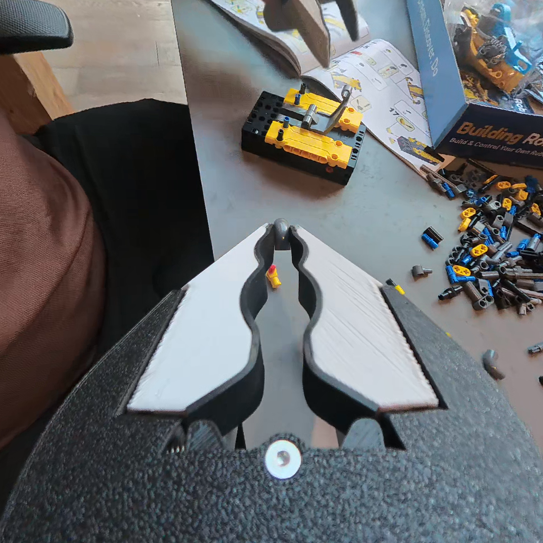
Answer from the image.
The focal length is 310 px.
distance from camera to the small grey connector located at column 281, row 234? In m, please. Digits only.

0.154

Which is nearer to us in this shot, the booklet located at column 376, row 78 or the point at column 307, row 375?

point at column 307, row 375

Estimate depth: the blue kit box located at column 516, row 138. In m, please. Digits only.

0.283

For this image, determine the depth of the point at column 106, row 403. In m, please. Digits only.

0.067

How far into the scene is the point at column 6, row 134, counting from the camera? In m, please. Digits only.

0.245

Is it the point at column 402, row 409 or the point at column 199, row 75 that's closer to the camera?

point at column 402, row 409

